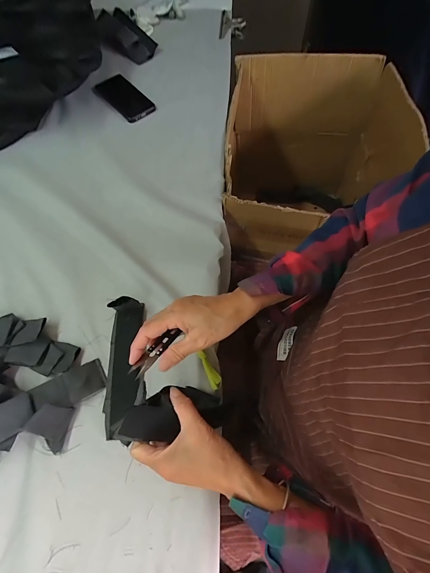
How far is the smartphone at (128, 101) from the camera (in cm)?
63.9
